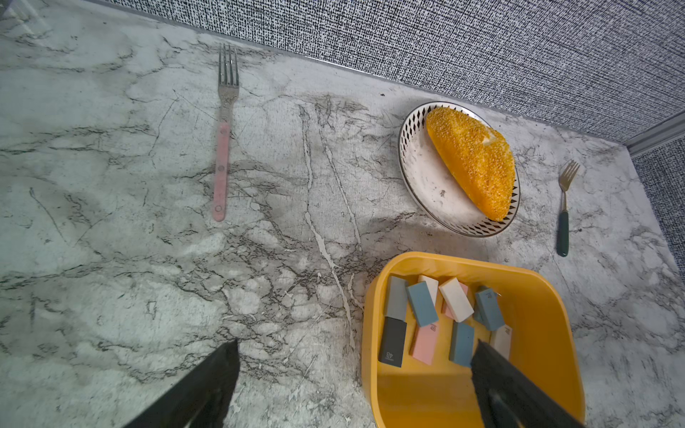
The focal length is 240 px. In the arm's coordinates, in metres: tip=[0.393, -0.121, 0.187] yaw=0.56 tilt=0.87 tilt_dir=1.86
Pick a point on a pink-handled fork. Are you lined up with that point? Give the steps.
Pink-handled fork: pixel (229, 88)
Spot straight below the gripper: (299, 329)
Error right in the image ≈ -0.110 m
Error up in the image ≈ 0.267 m
Image right, in the arm's axes = (cos(yaw), sin(yaw)) = (cos(0.56), sin(0.56)) = (0.847, 0.531)
Image up, in the arm's axes = (-sin(yaw), cos(yaw)) = (-0.531, 0.847)
Move = error right × image right + error up × image up = -0.110 × (0.847, 0.531) + 0.267 × (-0.531, 0.847) = (-0.235, 0.168) m
Goal = tip + move = (0.393, -0.121) + (-0.235, 0.168) = (0.158, 0.047) m
Distance to move = √((-0.235)² + 0.168²) = 0.289 m
Lined up (within 0.02 m)? 0.289 ≥ 0.02, so no
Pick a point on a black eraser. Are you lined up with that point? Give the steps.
Black eraser: pixel (396, 326)
Spot straight below the gripper: (299, 329)
Error right in the image ≈ 0.102 m
Error up in the image ≈ 0.002 m
Image right, in the arm's axes = (cos(yaw), sin(yaw)) = (cos(0.56), sin(0.56)) = (0.847, 0.531)
Image up, in the arm's axes = (-sin(yaw), cos(yaw)) = (-0.531, 0.847)
Move = error right × image right + error up × image up = 0.102 × (0.847, 0.531) + 0.002 × (-0.531, 0.847) = (0.085, 0.056) m
Goal = tip + move = (0.393, -0.121) + (0.085, 0.056) = (0.478, -0.065) m
Distance to move = √(0.085² + 0.056²) = 0.102 m
Lined up (within 0.02 m)? 0.102 ≥ 0.02, so no
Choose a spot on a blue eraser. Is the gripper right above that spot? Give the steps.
Blue eraser: pixel (417, 291)
Spot straight below the gripper: (299, 329)
Error right in the image ≈ 0.127 m
Error up in the image ≈ 0.036 m
Image right, in the arm's axes = (cos(yaw), sin(yaw)) = (cos(0.56), sin(0.56)) = (0.847, 0.531)
Image up, in the arm's axes = (-sin(yaw), cos(yaw)) = (-0.531, 0.847)
Move = error right × image right + error up × image up = 0.127 × (0.847, 0.531) + 0.036 × (-0.531, 0.847) = (0.088, 0.098) m
Goal = tip + move = (0.393, -0.121) + (0.088, 0.098) = (0.481, -0.023) m
Distance to move = √(0.088² + 0.098²) = 0.132 m
Lined up (within 0.02 m)? 0.132 ≥ 0.02, so no
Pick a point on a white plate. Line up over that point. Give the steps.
White plate: pixel (434, 188)
Spot straight below the gripper: (299, 329)
Error right in the image ≈ 0.176 m
Error up in the image ≈ 0.174 m
Image right, in the arm's axes = (cos(yaw), sin(yaw)) = (cos(0.56), sin(0.56)) = (0.847, 0.531)
Image up, in the arm's axes = (-sin(yaw), cos(yaw)) = (-0.531, 0.847)
Move = error right × image right + error up × image up = 0.176 × (0.847, 0.531) + 0.174 × (-0.531, 0.847) = (0.057, 0.241) m
Goal = tip + move = (0.393, -0.121) + (0.057, 0.241) = (0.450, 0.120) m
Distance to move = √(0.057² + 0.241²) = 0.248 m
Lined up before moving (within 0.02 m)? 0.248 ≥ 0.02, so no
